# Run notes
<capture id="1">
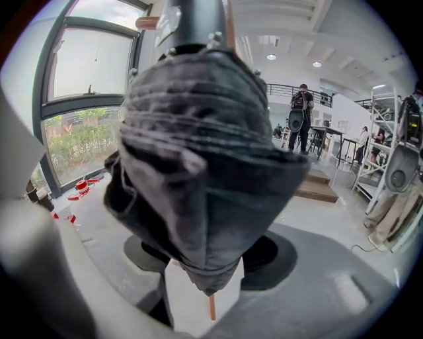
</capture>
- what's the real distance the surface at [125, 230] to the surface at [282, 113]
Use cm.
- 742 centimetres
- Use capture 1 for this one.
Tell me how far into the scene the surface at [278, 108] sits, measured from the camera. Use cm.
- 486 centimetres
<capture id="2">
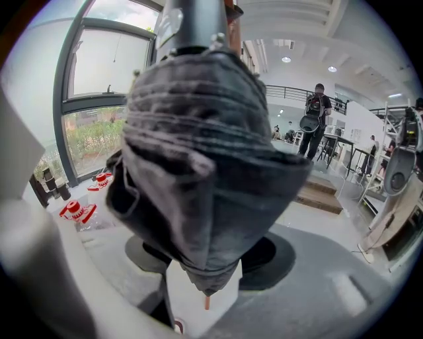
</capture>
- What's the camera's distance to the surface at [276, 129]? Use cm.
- 500 centimetres
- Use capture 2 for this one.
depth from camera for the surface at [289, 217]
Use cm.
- 81 centimetres
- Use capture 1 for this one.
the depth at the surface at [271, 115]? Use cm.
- 526 centimetres
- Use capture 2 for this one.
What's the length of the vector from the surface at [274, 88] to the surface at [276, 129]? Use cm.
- 261 centimetres
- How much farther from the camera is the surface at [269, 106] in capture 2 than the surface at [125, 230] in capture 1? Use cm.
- 448 centimetres
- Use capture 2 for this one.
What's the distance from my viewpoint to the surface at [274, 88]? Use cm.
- 452 centimetres
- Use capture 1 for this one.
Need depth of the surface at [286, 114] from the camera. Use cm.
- 454 centimetres
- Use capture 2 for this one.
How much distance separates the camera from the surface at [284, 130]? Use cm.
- 477 centimetres
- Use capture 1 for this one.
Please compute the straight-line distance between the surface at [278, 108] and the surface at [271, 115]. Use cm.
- 64 centimetres
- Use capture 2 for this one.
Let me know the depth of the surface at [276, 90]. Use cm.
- 454 centimetres
